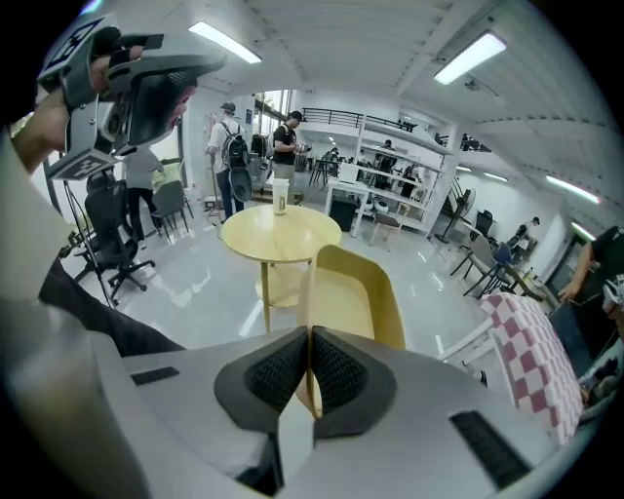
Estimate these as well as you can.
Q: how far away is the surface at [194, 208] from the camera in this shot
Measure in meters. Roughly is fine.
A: 2.5
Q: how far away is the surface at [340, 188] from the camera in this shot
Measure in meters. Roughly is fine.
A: 1.9
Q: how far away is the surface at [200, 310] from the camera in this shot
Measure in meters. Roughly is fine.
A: 1.0
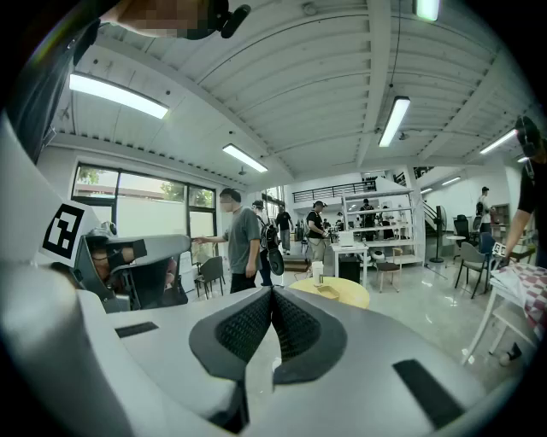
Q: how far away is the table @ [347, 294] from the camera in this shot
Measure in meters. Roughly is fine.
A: 0.8
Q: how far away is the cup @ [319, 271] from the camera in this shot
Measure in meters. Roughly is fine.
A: 0.9
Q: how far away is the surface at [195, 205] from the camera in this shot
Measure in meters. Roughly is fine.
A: 3.2
